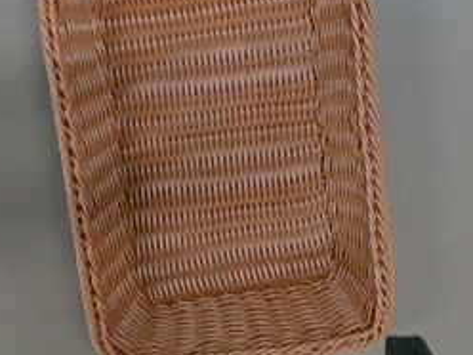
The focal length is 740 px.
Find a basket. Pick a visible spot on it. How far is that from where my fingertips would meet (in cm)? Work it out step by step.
Where the fingertips would meet: at (169, 352), depth ≈ 16.4 cm
Basket: at (210, 60), depth ≈ 60.4 cm
Forward = object depth - fingertip depth = 60.4 - 16.4 = 44.0 cm
Right of the fingertips ≈ 0.5 cm
Down from the fingertips ≈ -7.9 cm
Total distance = √(forward² + right² + down²) = √(44.0² + 0.5² + (-7.9)²) = 44.7 cm
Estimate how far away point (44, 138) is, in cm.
61.8
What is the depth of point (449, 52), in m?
0.600
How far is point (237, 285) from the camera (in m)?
0.639
